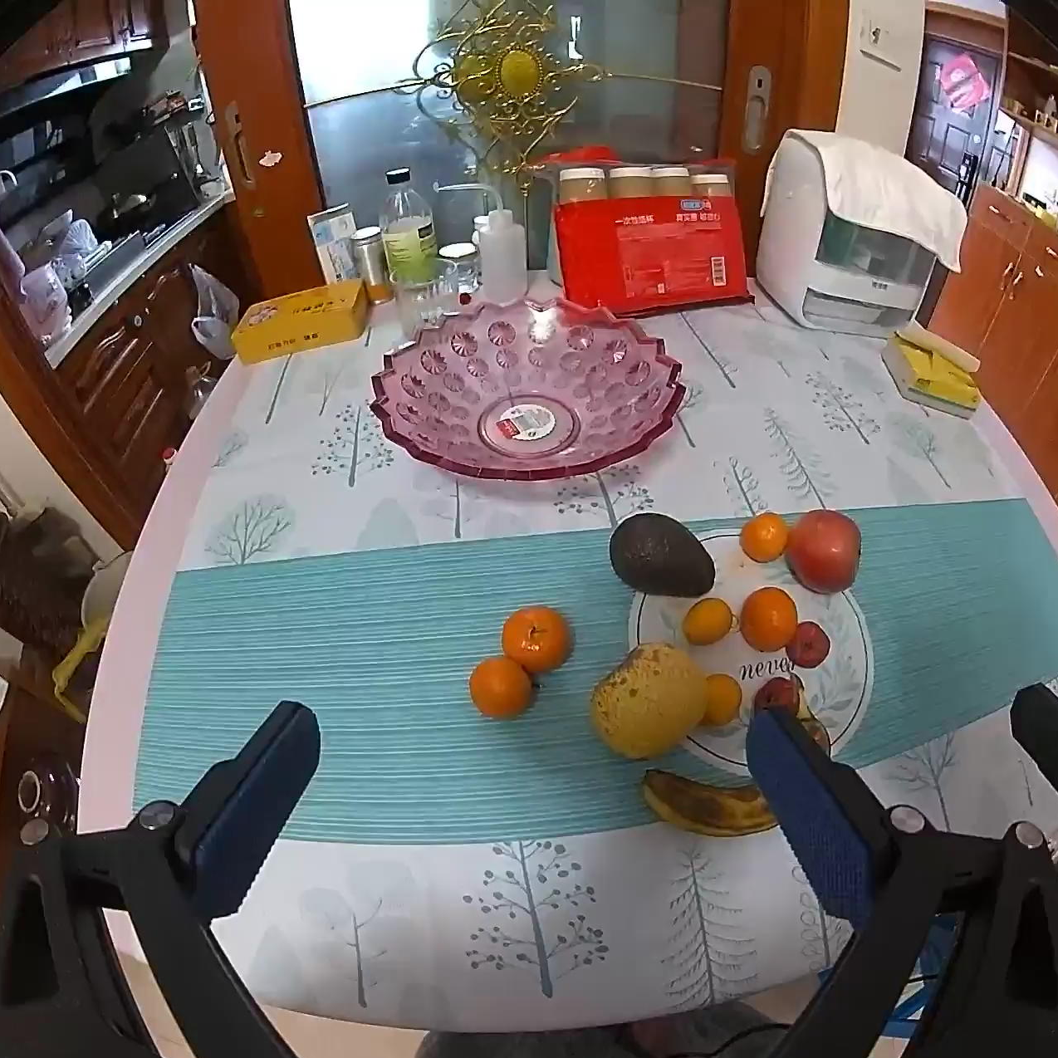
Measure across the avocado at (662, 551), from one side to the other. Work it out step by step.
Real size ≈ 5.6 cm
Opposite edges: (658, 595), (666, 516)
Size in pixels = sqrt((666 - 658)^2 + (595 - 516)^2) = 79 px
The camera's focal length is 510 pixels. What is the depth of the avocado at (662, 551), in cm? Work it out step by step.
Depth = focal length * real size / size in pixels = 510 * 5.6 / 79 = 36.2 cm
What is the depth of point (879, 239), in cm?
46.9
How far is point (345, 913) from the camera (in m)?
0.251
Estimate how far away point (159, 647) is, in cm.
35.8
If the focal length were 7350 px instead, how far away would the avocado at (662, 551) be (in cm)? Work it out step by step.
Depth = focal length * real size / size in pixels = 7350 * 5.6 / 79 = 521.0 cm
